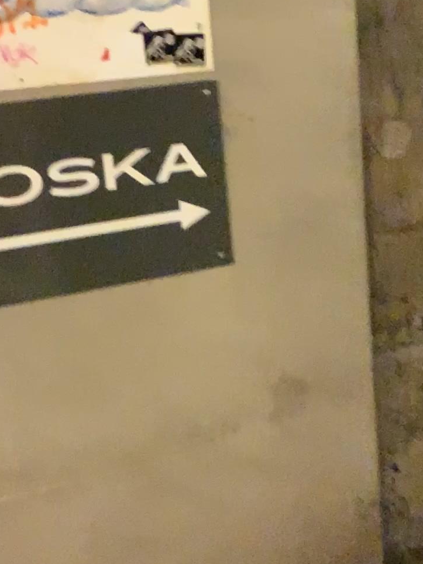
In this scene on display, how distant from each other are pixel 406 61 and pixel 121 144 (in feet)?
2.46

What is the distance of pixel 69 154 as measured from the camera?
184 cm

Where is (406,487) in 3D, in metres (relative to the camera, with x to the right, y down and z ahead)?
(0.50, 0.52, 2.40)

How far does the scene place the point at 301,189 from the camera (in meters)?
2.04

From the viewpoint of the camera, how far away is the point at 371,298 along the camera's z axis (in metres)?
2.19

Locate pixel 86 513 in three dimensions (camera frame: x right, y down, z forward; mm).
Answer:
(-267, 495, 2015)

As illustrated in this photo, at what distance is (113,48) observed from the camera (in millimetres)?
1821

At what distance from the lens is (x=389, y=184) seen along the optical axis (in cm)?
221

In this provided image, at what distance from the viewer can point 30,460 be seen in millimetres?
1942

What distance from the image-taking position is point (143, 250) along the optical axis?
1.94 meters

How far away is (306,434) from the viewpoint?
7.15 ft

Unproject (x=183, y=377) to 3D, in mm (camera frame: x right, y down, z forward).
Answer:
(-61, 207, 2033)

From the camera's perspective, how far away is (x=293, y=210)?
204 cm
